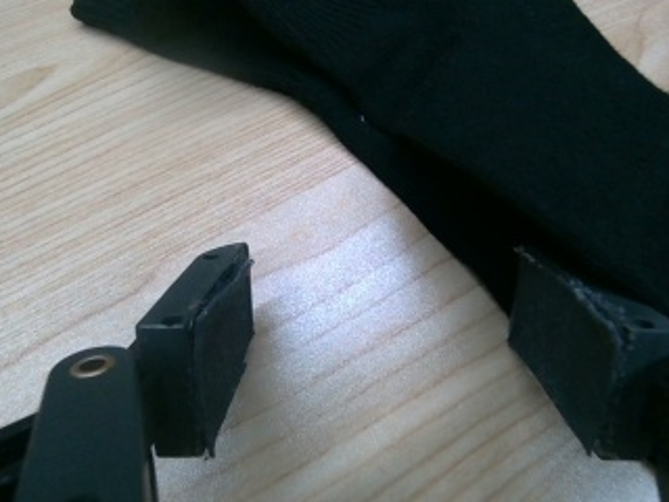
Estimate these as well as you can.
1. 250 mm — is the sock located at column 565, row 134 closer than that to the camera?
yes
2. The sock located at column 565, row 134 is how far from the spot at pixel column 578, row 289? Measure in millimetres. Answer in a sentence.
They're about 61 mm apart.
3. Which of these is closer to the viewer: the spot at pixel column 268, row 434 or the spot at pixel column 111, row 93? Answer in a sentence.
The closer one is the spot at pixel column 268, row 434.
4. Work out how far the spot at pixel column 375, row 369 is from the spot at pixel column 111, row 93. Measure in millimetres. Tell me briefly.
Approximately 122 mm.
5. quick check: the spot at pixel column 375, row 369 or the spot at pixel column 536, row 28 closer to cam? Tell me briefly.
The spot at pixel column 375, row 369, I think.
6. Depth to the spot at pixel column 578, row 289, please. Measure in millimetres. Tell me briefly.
73 mm or so.
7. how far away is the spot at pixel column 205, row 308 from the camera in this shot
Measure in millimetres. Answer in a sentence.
I'd estimate 71 mm.
